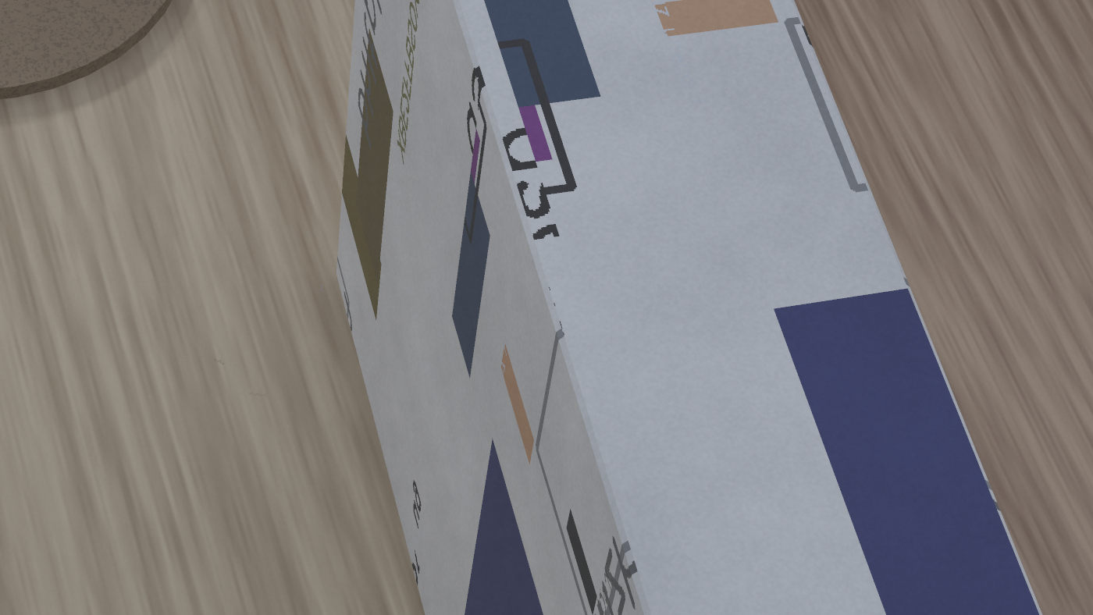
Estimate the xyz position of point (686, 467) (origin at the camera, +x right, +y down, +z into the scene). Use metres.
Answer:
(0.021, 0.024, 0.406)

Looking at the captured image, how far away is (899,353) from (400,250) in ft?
0.467

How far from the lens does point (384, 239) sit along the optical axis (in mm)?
553

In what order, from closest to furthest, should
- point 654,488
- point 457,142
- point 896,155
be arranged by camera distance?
1. point 654,488
2. point 457,142
3. point 896,155

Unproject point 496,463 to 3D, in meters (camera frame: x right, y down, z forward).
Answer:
(-0.009, 0.027, 0.477)

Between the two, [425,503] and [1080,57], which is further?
[1080,57]

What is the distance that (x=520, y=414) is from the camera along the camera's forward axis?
17.81 inches

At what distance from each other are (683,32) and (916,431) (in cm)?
8.4

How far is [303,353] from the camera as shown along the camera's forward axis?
1.991ft

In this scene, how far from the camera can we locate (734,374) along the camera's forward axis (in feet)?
1.368

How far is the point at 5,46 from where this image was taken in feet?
2.115

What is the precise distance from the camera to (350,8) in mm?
668

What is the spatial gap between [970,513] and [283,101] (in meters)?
0.284

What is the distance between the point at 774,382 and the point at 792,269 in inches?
0.87

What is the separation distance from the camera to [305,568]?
22.64 inches

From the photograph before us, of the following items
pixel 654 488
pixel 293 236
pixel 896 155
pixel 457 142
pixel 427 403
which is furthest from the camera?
pixel 896 155

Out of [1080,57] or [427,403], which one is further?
[1080,57]

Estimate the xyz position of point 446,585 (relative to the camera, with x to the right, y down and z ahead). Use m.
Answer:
(-0.020, 0.055, 0.541)

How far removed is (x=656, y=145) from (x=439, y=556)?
0.132 m

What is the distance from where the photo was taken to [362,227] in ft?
1.890

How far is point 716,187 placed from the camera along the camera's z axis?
1.437 ft

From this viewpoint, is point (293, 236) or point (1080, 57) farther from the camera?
point (1080, 57)

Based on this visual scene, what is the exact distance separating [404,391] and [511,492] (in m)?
0.092
